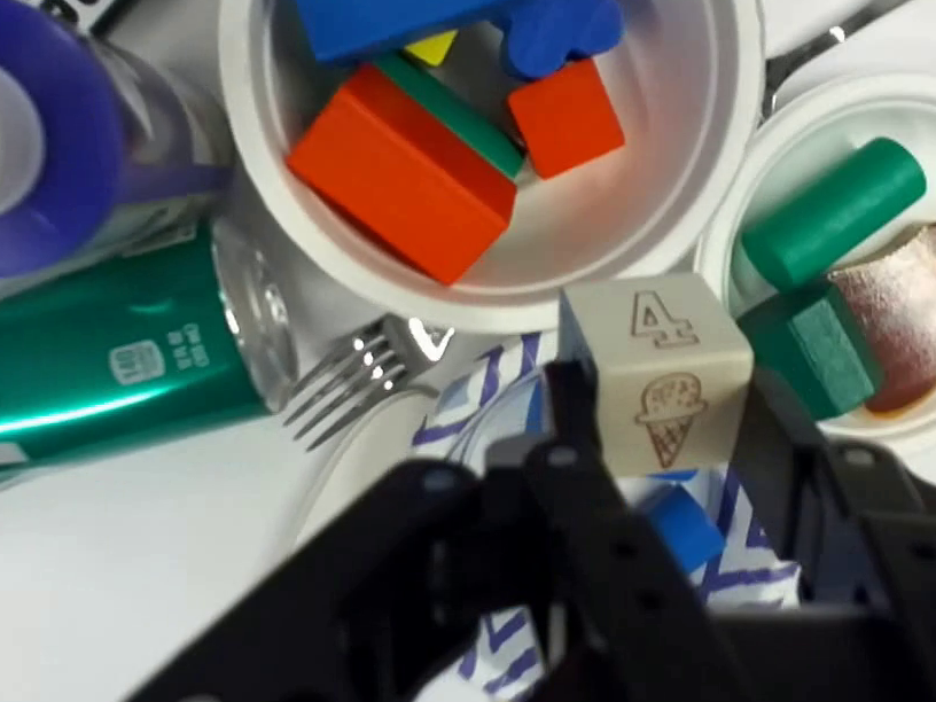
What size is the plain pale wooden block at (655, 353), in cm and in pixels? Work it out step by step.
Actual span ≈ 3.9 cm
Opposite edges: (646, 278), (670, 469)
Span in the image = √((670 - 646)² + (469 - 278)²) = 193 px
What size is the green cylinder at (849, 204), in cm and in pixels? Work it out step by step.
Actual span ≈ 6.5 cm
Opposite edges: (758, 270), (914, 159)
Span in the image = √((914 - 758)² + (270 - 159)²) = 191 px
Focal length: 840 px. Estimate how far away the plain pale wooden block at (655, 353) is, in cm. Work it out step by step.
Distance from the camera = focal length × actual span / span in the image = 840 × 3.9 / 193 = 17.0 cm
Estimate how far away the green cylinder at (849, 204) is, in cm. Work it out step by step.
Distance from the camera = focal length × actual span / span in the image = 840 × 6.5 / 191 = 28.6 cm
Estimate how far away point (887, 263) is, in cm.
32.0
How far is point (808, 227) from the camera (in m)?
0.299
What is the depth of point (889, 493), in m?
0.117
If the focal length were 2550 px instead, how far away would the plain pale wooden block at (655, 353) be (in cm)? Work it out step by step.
Distance from the camera = focal length × actual span / span in the image = 2550 × 3.9 / 193 = 51.5 cm
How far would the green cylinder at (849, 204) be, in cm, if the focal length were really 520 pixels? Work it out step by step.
Distance from the camera = focal length × actual span / span in the image = 520 × 6.5 / 191 = 17.7 cm
